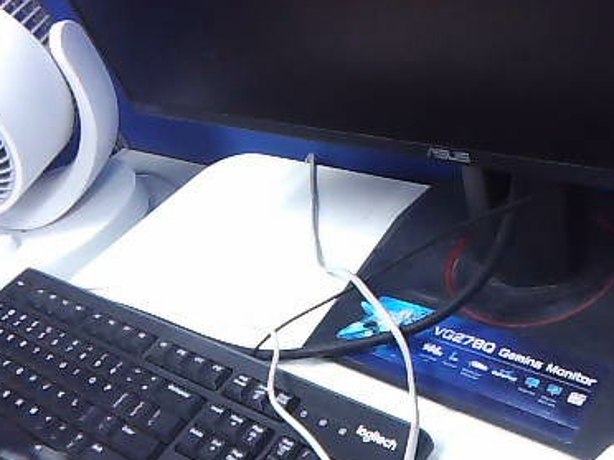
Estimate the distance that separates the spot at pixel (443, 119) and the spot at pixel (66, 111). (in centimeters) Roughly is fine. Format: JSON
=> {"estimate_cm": 48}
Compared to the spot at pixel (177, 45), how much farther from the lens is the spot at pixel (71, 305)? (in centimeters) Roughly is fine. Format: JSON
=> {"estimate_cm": 12}
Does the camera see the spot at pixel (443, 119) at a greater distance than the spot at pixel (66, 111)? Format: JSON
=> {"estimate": false}
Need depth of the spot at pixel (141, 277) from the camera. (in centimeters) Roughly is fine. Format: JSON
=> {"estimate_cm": 69}
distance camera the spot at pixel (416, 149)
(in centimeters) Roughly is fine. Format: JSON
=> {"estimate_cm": 43}
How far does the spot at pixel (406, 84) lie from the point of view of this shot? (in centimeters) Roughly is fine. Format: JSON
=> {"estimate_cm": 40}
